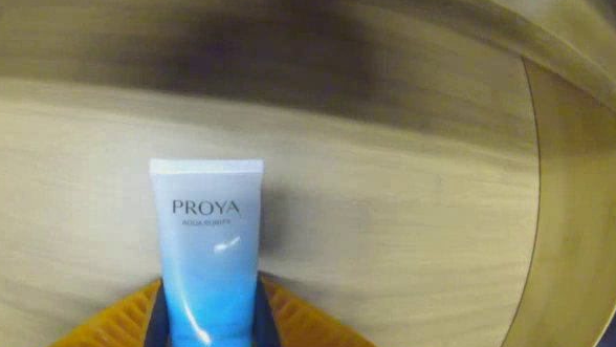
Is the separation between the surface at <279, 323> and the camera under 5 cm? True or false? false
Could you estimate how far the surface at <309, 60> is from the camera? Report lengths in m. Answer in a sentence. The distance from the camera to the surface at <309, 60> is 0.163 m.
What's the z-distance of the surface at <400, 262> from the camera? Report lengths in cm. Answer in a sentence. The surface at <400, 262> appears at a camera distance of 16.6 cm.
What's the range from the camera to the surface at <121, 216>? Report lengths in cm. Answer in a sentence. From where the picture was taken, the surface at <121, 216> is about 12.9 cm away.
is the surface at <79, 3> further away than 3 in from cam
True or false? true
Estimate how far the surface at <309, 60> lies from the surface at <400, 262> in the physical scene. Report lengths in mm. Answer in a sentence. Measured in 3D, the distance from the surface at <400, 262> to the surface at <309, 60> is 126 mm.
